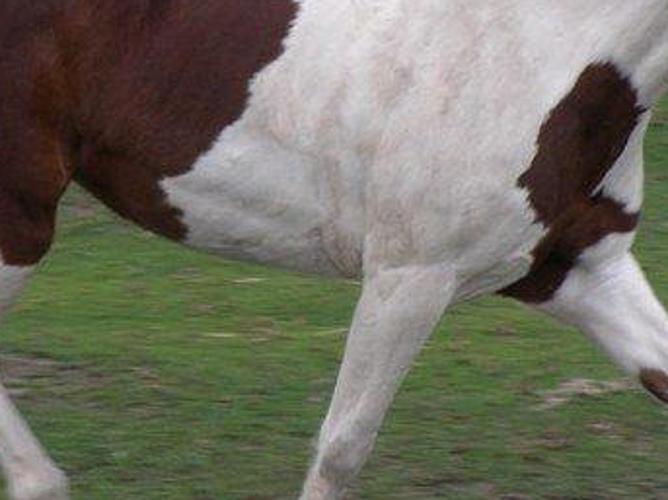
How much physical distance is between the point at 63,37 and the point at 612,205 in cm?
153

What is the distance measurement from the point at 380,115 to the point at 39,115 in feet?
3.17

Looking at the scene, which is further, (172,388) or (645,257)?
(645,257)

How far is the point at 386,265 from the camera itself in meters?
4.67

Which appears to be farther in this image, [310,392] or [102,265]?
[102,265]

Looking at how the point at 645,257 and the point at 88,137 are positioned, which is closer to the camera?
the point at 88,137

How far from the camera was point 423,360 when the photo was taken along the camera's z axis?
24.3 ft

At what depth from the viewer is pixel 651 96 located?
15.6 feet

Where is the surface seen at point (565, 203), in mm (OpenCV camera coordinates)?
(580, -117, 4689)

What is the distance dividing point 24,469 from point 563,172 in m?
1.60

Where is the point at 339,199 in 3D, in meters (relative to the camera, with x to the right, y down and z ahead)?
(0.01, -0.13, 4.77)

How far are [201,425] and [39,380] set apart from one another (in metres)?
0.85

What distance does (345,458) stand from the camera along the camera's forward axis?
4.70m

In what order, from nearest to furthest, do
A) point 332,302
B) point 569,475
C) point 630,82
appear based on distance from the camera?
point 630,82 → point 569,475 → point 332,302

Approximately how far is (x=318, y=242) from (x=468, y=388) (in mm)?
2250

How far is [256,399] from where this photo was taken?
6.81 metres

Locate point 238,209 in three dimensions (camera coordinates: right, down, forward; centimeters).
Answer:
(-25, -11, 488)

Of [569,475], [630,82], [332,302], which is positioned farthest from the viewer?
[332,302]

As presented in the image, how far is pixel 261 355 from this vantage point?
743 cm

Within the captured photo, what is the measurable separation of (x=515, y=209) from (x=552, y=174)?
13 cm

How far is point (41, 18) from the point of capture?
5030 mm

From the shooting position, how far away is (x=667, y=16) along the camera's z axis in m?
4.72

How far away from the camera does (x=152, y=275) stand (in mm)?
8795
